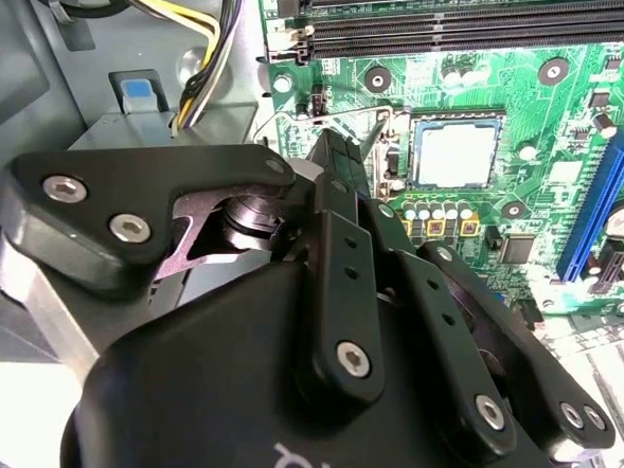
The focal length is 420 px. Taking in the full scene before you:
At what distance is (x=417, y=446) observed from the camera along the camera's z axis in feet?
0.226

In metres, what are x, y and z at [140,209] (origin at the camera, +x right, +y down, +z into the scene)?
(-0.032, -0.005, 0.079)

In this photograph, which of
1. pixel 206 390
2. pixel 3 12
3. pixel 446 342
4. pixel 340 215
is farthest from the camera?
pixel 3 12

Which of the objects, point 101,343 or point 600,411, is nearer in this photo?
point 101,343

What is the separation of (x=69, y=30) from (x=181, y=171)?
0.156m

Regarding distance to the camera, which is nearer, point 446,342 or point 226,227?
point 446,342

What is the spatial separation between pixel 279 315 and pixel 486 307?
65mm

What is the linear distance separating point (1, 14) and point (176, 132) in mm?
86

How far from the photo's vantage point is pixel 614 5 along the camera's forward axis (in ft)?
0.531

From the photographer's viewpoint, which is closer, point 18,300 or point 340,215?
point 18,300

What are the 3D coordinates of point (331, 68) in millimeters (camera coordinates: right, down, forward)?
(9, -75, 190)

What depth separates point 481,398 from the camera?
7.4 cm

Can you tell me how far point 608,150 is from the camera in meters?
0.202

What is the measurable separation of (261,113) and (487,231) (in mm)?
141

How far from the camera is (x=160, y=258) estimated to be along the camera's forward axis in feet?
0.243

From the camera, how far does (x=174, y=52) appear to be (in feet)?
0.657

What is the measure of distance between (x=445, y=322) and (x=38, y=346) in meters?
0.084

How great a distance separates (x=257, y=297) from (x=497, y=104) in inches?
6.52

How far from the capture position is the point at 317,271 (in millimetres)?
86

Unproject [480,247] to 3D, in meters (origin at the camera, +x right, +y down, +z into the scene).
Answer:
(0.100, 0.008, 0.251)

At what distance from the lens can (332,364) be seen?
0.213 ft

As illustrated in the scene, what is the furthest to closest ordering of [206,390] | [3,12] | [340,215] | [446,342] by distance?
[3,12] → [340,215] → [446,342] → [206,390]

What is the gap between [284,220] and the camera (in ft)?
0.401
